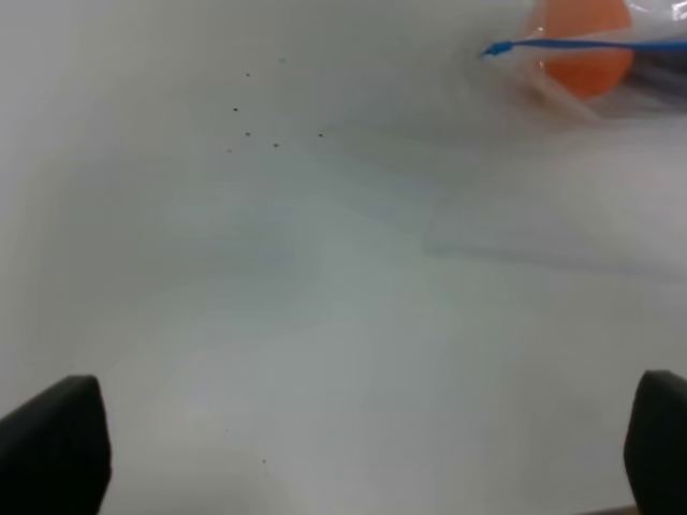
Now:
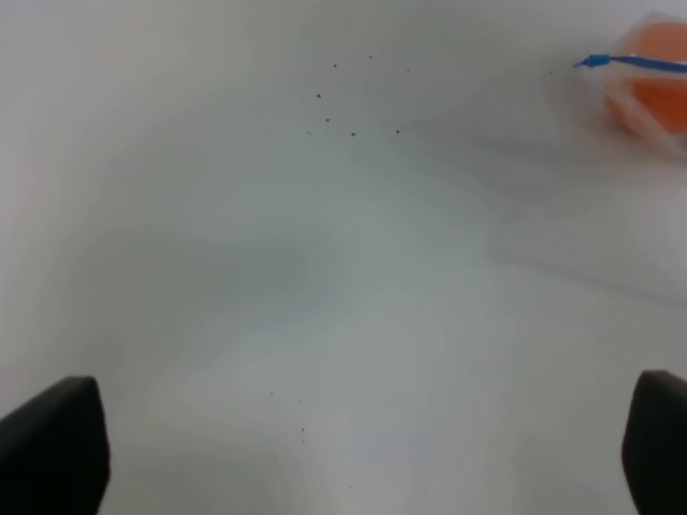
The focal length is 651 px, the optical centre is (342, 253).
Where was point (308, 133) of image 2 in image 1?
[225, 147]
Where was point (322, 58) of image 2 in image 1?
[230, 66]
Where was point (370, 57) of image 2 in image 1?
[280, 60]
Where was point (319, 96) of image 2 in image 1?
[232, 106]
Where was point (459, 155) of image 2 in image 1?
[381, 151]
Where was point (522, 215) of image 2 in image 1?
[449, 205]
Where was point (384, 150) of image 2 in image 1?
[305, 156]
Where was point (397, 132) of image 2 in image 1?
[316, 135]
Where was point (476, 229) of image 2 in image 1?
[405, 226]
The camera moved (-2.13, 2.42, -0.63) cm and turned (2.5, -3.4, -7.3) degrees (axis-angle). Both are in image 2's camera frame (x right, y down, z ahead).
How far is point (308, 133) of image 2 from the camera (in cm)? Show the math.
In image 1: (225, 147)
Lens distortion: small
Corrected for the turn = (225, 147) rotated by (-2.5, 3.4, 7.3) degrees = (277, 165)
Shift in y = 165 − 133 = 32 px
Pixels from centre = 165 − 253 = -88 px
Depth = (focal length × move down − pixels from centre × move ahead) ÷ shift = (651 × 2.42 − (-88) × (-0.63)) ÷ 32 = (1575.42 − 55.44) ÷ 32 = 1519.98 ÷ 32 = 47.5 cm
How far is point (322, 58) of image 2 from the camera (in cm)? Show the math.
In image 1: (230, 66)
Lens distortion: small
Corrected for the turn = (230, 66) rotated by (-2.5, 3.4, 7.3) degrees = (293, 88)
Shift in y = 88 − 58 = 30 px
Pixels from centre = 88 − 253 = -165 px
Depth = (focal length × move down − pixels from centre × move ahead) ÷ shift = (651 × 2.42 − (-165) × (-0.63)) ÷ 30 = (1575.42 − 103.95) ÷ 30 = 1471.47 ÷ 30 = 49.0 cm
